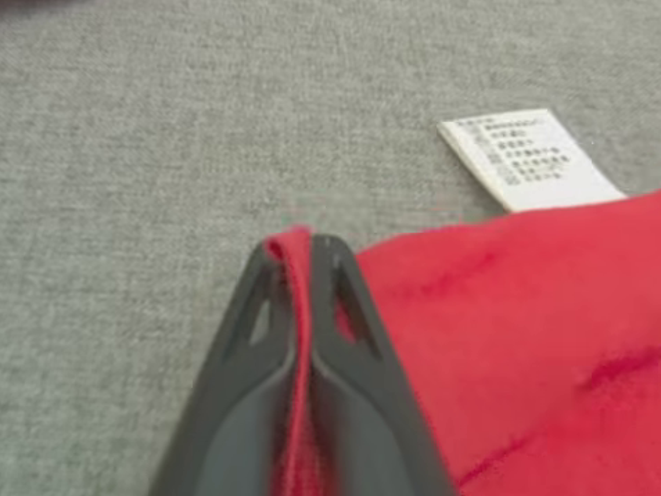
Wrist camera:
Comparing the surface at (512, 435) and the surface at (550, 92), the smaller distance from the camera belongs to the surface at (512, 435).
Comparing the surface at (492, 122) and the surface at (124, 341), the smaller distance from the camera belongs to the surface at (124, 341).
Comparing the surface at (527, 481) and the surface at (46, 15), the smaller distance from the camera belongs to the surface at (527, 481).
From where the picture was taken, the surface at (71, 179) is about 117 mm away.
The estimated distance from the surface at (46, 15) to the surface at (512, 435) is 124 mm.
